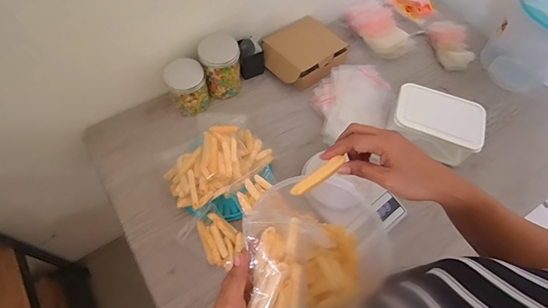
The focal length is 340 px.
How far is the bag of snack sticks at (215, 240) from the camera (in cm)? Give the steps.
Opposite edges: (186, 223), (232, 266)
Actual size: about 12.2 cm
Size in pixels = sqrt((232 - 186)^2 + (266 - 223)^2) = 63 px
Depth = focal length * actual size / size in pixels = 340 * 12.2 / 63 = 65.8 cm
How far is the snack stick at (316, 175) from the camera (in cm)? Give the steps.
Opposite edges: (292, 194), (347, 155)
Actual size: about 8.1 cm
Size in pixels = sqrt((347 - 292)^2 + (194 - 155)^2) = 67 px
Depth = focal length * actual size / size in pixels = 340 * 8.1 / 67 = 41.1 cm
